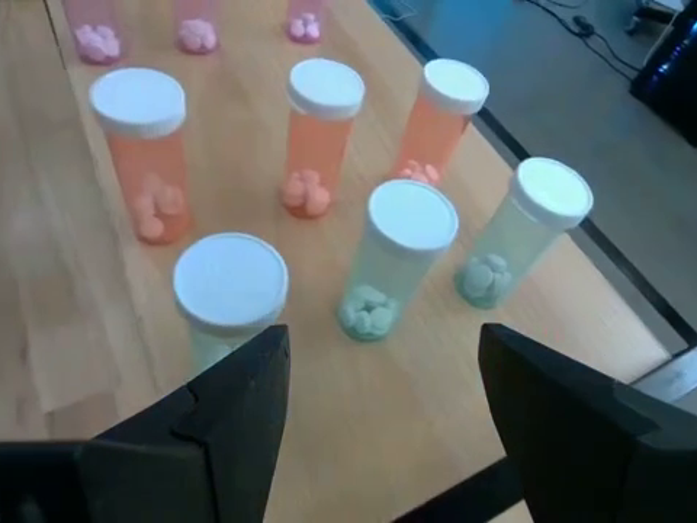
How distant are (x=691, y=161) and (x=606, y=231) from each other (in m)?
0.79

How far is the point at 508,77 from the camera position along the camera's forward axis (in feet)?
7.32

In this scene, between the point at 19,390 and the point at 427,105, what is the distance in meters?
0.28

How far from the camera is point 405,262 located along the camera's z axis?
0.13 m

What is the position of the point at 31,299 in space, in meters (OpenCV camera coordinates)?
(-0.212, 0.026, 0.312)

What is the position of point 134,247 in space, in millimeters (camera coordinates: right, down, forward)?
(-83, -5, 181)

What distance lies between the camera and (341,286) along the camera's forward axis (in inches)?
7.44

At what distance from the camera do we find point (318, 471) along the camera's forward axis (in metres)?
0.15

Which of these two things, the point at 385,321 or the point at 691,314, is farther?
the point at 691,314

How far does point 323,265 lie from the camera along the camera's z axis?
7.62 inches

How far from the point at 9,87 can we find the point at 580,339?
496mm

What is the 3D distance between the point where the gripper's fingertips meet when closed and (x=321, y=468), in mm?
64

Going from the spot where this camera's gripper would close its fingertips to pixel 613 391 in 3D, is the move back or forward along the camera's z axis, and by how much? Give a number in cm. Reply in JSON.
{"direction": "back", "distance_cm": 3.8}

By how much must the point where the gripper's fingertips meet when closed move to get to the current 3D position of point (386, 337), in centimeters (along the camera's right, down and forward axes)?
(0.4, 1.1, 7.2)

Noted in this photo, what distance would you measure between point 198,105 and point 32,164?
0.746ft

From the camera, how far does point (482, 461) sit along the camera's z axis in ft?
0.53

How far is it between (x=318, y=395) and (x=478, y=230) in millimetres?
112

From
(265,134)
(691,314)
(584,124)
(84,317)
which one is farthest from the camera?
(584,124)

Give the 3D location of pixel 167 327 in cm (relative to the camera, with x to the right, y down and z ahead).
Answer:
(-6.4, 2.3, 16.5)

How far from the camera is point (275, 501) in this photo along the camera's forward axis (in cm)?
14.0

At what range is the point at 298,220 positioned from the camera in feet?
0.67

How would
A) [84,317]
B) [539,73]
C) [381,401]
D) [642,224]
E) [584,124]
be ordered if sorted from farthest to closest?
[539,73]
[584,124]
[642,224]
[84,317]
[381,401]

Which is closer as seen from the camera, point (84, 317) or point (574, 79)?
point (84, 317)

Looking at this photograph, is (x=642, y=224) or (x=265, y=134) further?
(x=642, y=224)

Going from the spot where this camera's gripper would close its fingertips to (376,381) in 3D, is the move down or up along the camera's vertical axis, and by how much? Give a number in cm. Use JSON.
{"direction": "down", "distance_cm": 2.5}

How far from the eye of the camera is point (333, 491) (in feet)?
0.48
